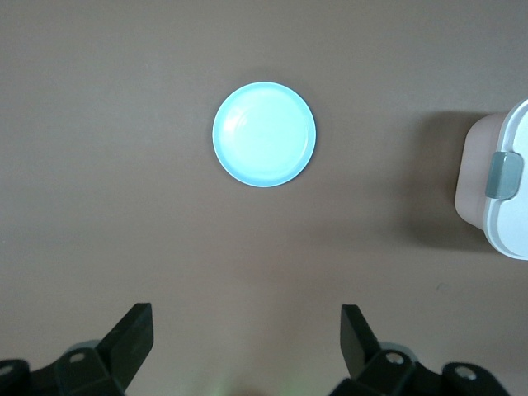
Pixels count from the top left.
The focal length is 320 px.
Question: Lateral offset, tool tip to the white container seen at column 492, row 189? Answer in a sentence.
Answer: The horizontal offset in the image from the tool tip to the white container is 326 millimeters right.

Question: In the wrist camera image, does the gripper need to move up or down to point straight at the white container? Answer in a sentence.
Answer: Pointing the TCP at the white container means moving it in the image up.

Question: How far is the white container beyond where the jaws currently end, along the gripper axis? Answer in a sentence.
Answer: Depth-wise, along the approach, the white container lies in front of the fingers by 286 millimeters.

